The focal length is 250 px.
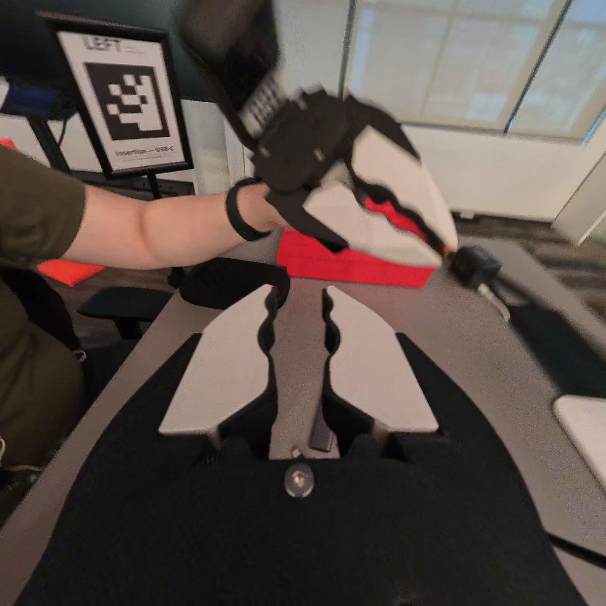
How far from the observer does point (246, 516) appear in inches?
1.78

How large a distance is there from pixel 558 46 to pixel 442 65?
83.7 centimetres

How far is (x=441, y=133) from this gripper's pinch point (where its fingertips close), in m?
2.949

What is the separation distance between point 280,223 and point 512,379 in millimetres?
374

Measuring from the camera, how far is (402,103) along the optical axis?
2278 mm

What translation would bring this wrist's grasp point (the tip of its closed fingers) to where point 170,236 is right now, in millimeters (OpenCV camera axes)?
(-171, -80, 186)

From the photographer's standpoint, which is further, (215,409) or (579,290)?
(579,290)

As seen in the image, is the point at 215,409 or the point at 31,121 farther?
the point at 31,121

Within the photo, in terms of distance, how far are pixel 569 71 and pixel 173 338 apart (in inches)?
136.59

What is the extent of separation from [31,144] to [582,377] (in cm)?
372.4

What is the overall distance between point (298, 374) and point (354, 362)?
0.265 m

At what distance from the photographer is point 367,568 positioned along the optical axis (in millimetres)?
40

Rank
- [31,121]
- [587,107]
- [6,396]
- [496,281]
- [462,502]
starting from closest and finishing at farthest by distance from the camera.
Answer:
[462,502]
[6,396]
[496,281]
[31,121]
[587,107]

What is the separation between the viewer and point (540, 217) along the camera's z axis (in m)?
2.722

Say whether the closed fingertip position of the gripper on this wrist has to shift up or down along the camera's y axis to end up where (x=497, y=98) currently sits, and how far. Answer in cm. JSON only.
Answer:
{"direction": "up", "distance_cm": 176.3}

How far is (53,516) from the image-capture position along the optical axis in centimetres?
21.8

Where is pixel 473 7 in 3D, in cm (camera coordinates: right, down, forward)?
(126.9, -219.4, 188.8)

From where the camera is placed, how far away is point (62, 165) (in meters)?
1.411

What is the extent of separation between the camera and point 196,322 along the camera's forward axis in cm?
39.3

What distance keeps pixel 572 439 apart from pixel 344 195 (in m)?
0.385

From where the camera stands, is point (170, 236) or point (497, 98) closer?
point (170, 236)

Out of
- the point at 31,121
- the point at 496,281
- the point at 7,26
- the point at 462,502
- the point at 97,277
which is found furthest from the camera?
the point at 97,277

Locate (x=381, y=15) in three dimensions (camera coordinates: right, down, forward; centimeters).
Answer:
(60.2, -220.9, 195.3)

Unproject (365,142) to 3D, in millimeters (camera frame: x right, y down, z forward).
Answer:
(40, -102, 162)

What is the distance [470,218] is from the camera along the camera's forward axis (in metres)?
2.652

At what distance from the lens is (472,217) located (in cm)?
265.7

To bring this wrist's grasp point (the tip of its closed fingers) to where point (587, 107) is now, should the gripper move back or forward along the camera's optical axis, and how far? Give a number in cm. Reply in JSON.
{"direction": "forward", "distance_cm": 203.7}
